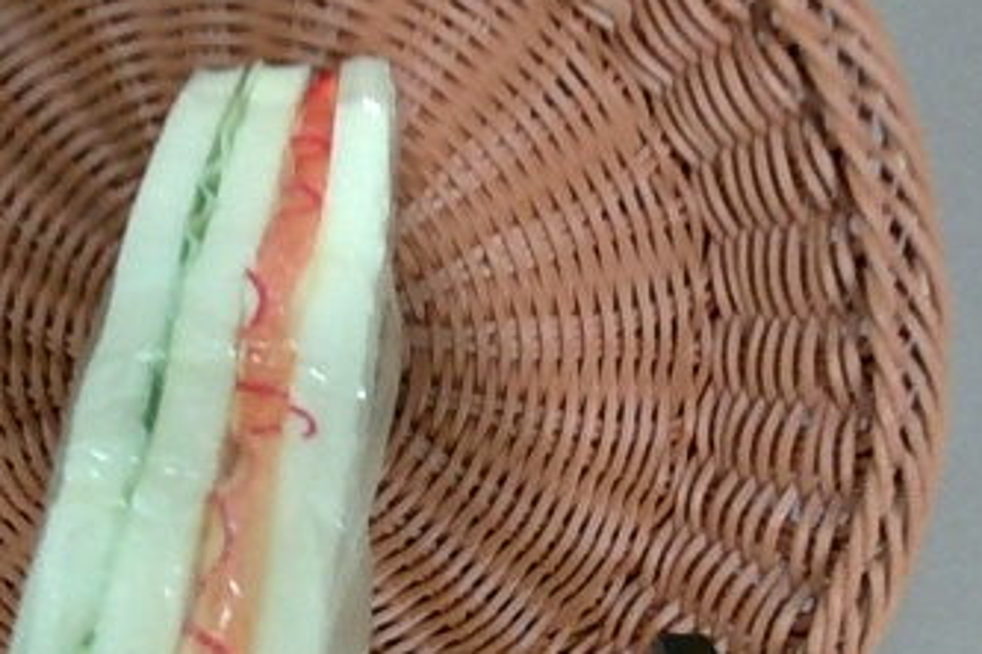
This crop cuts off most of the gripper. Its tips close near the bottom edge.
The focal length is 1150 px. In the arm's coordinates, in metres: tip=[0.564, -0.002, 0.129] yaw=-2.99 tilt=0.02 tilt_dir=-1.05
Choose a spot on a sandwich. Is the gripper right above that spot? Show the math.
Sandwich: pixel (219, 478)
Where the gripper would land: (333, 590)
Error right in the image ≈ -0.019 m
Error up in the image ≈ 0.017 m
Image right, in the arm's axes = (cos(yaw), sin(yaw)) = (cos(-2.99), sin(-2.99)) = (-0.989, -0.151)
Image up, in the arm's axes = (-sin(yaw), cos(yaw)) = (0.151, -0.989)
Move = error right × image right + error up × image up = -0.019 × (-0.989, -0.151) + 0.017 × (0.151, -0.989) = (0.021, -0.014) m
Goal = tip + move = (0.564, -0.002) + (0.021, -0.014) = (0.585, -0.016) m
Distance to move = √(0.021² + (-0.014)²) = 0.025 m
Lined up (within 0.02 m)? 0.025 ≥ 0.02, so no
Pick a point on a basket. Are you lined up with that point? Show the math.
Basket: pixel (638, 151)
Where the gripper would land: (333, 590)
Error right in the image ≈ 0.066 m
Error up in the image ≈ 0.067 m
Image right, in the arm's axes = (cos(yaw), sin(yaw)) = (cos(-2.99), sin(-2.99)) = (-0.989, -0.151)
Image up, in the arm's axes = (-sin(yaw), cos(yaw)) = (0.151, -0.989)
Move = error right × image right + error up × image up = 0.066 × (-0.989, -0.151) + 0.067 × (0.151, -0.989) = (-0.055, -0.076) m
Goal = tip + move = (0.564, -0.002) + (-0.055, -0.076) = (0.509, -0.078) m
Distance to move = √((-0.055)² + (-0.076)²) = 0.094 m
Lined up (within 0.02 m)? 0.094 ≥ 0.02, so no
